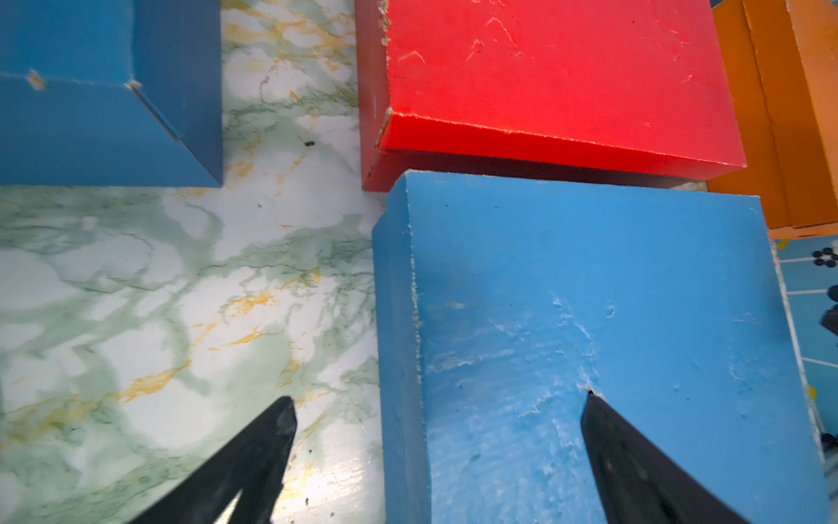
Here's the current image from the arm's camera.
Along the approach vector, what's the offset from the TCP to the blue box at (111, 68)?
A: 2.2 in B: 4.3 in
A
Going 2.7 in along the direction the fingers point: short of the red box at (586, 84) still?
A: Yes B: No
A
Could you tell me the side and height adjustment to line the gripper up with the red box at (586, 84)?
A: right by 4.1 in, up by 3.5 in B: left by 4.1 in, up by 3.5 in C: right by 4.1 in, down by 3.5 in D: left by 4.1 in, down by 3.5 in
A
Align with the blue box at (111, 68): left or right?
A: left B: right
A
